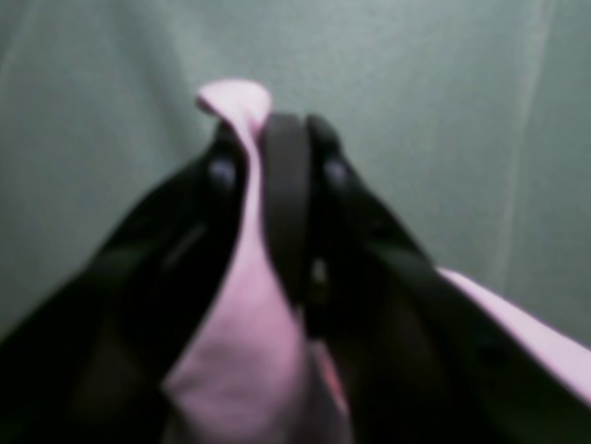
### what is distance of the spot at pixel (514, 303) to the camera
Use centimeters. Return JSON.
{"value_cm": 24.6}

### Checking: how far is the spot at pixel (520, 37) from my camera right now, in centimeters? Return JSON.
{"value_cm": 27.7}

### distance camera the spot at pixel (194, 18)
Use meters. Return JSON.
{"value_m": 0.240}

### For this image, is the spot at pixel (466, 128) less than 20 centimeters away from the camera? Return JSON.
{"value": false}

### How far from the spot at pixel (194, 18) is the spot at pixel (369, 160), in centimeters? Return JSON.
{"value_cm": 10.5}

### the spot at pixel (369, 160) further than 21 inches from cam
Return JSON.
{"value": false}

